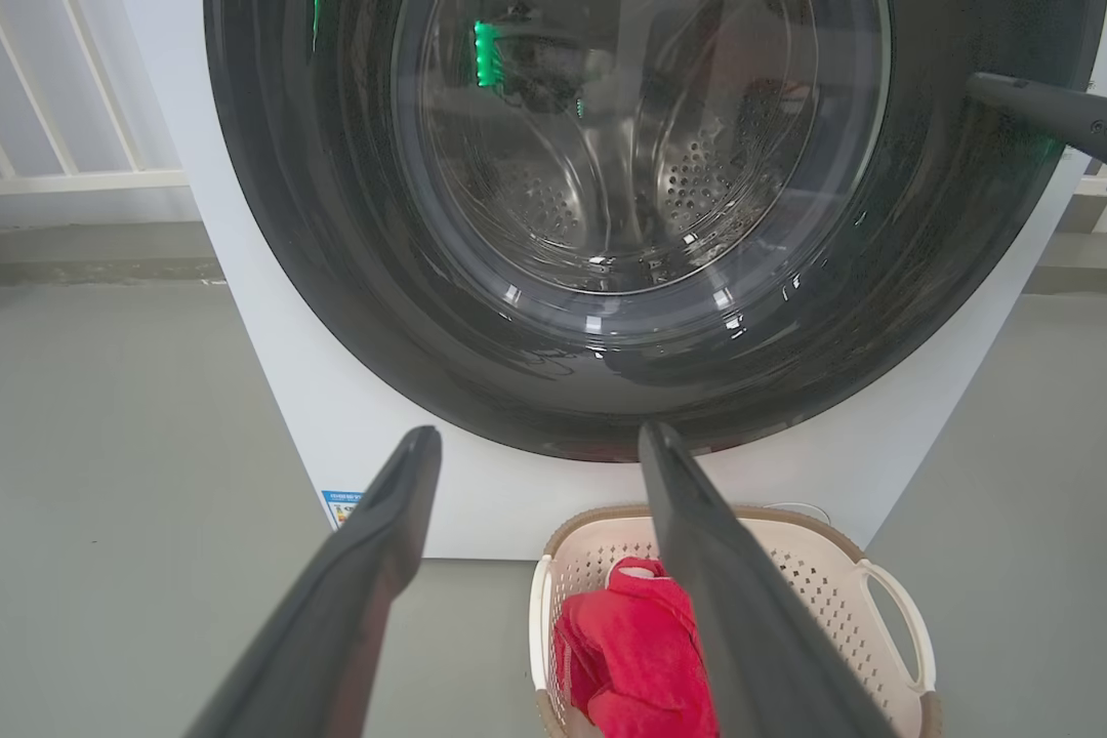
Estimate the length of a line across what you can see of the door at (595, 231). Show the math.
Actual size ≈ 46.2 cm
Opposite edges: (262, 231), (1018, 231)
Apparent size = 1018 − 262 = 756 px
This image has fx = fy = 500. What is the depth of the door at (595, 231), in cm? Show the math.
Distance from the camera = focal length × actual size / apparent size = 500 × 46.2 / 756 = 30.6 cm
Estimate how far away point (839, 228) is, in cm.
32.6
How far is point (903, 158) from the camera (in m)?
0.285
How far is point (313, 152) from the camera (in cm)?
30.6
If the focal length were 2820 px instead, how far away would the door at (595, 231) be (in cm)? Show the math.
Distance from the camera = focal length × actual size / apparent size = 2820 × 46.2 / 756 = 172.3 cm
